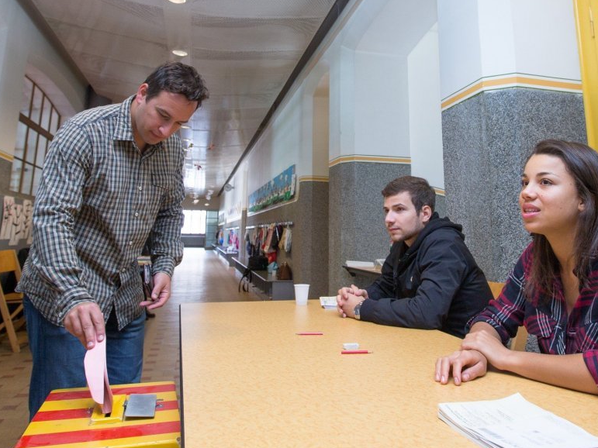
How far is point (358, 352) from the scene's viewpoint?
1.05 meters

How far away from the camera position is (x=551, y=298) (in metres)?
0.98

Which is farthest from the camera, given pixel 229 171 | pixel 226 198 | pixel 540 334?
pixel 226 198

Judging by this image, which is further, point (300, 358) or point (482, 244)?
point (482, 244)

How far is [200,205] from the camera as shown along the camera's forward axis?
87.7 ft

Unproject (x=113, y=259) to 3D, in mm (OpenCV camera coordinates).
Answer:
(-611, 117, 1342)

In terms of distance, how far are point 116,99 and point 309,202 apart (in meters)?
4.37

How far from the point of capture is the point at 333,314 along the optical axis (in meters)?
1.62

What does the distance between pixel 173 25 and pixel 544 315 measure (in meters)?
4.83

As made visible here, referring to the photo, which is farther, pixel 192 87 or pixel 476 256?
pixel 476 256

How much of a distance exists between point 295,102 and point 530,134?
473cm

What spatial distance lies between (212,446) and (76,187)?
93 centimetres

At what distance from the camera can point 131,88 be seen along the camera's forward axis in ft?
22.1

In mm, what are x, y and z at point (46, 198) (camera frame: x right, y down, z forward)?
(-705, -74, 1152)

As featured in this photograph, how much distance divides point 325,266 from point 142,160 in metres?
4.23

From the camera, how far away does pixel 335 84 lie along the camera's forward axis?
14.7ft

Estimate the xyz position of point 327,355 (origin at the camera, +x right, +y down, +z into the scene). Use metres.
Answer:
(0.08, 0.35, 1.03)

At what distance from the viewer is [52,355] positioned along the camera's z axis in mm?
1250

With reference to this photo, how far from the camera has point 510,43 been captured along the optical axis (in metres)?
2.02

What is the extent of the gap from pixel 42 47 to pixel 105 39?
2.43 feet

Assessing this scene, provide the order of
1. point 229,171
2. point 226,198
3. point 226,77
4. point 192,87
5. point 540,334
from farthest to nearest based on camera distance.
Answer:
point 226,198 > point 229,171 > point 226,77 > point 192,87 > point 540,334

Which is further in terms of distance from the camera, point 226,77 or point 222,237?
point 222,237

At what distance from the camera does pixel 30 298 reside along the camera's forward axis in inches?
50.4
